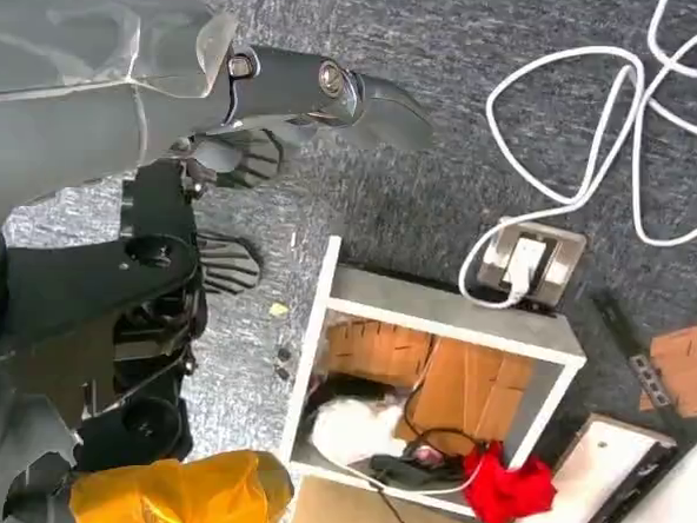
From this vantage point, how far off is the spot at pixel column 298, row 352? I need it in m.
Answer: About 0.978 m.
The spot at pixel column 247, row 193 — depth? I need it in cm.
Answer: About 86.0 cm.
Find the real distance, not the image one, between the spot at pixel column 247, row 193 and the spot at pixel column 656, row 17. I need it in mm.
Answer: About 611 mm.
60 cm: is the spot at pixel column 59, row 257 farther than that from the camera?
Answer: No.
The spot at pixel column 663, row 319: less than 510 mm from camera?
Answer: No.
